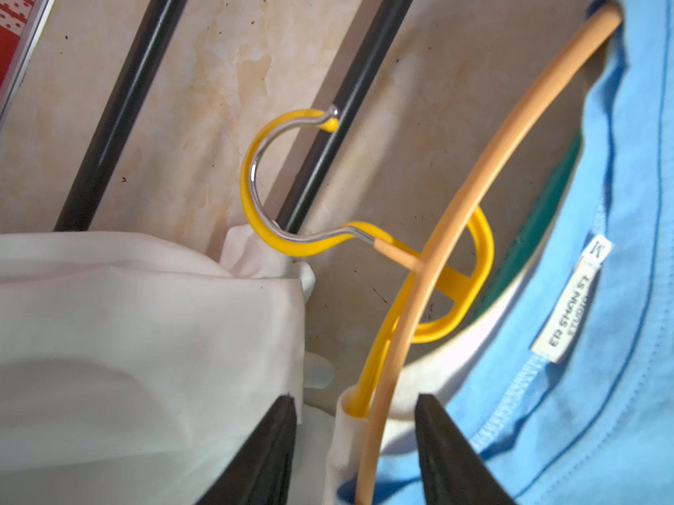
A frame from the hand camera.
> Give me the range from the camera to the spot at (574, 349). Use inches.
The camera is 4.2 inches from the spot at (574, 349).
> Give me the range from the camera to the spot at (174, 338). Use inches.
The camera is 6.8 inches from the spot at (174, 338).
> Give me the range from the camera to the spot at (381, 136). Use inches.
The camera is 8.8 inches from the spot at (381, 136).
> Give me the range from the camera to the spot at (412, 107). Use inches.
The camera is 8.6 inches from the spot at (412, 107).
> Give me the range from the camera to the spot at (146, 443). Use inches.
The camera is 6.7 inches from the spot at (146, 443).
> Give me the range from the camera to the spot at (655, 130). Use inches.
The camera is 3.8 inches from the spot at (655, 130).
